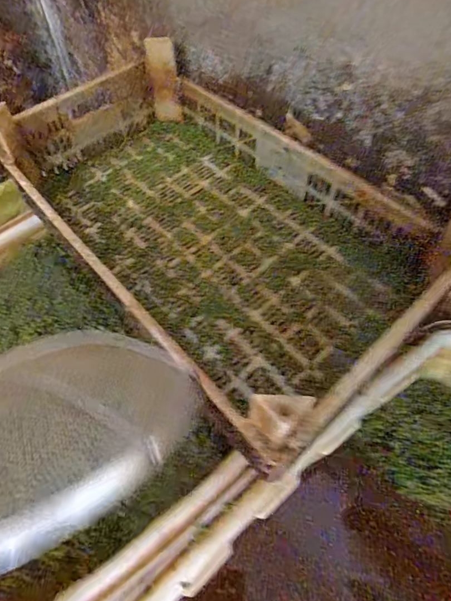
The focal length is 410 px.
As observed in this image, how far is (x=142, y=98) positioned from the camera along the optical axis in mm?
850

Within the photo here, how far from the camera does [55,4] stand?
3.379 ft

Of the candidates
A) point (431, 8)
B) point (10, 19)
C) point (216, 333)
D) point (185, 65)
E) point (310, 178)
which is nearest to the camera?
point (431, 8)

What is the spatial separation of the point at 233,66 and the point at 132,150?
0.881ft

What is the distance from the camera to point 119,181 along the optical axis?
0.787 m

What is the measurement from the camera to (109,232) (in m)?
0.725

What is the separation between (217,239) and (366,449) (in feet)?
1.367

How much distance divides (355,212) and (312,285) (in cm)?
14.0

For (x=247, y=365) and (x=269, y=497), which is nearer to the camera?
(x=269, y=497)

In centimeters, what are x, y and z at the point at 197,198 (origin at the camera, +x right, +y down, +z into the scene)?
(-5.3, -19.4, 76.0)

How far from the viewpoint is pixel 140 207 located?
75.6 centimetres

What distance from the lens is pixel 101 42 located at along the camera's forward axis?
99.5 centimetres

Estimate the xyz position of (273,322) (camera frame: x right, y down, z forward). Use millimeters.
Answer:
(71, 31, 631)

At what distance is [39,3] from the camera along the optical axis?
1.082m

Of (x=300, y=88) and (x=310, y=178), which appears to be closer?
(x=300, y=88)

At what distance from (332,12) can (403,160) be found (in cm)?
22.2

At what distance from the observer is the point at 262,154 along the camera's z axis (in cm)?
74.6

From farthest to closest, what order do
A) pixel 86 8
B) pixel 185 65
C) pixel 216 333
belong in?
pixel 86 8 → pixel 185 65 → pixel 216 333

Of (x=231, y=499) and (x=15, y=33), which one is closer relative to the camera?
(x=231, y=499)

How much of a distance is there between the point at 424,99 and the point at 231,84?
36.3 cm

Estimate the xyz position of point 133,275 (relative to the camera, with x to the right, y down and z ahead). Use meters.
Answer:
(-0.153, -0.044, 0.678)

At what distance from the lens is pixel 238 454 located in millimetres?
541

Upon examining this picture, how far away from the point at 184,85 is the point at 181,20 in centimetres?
11.6
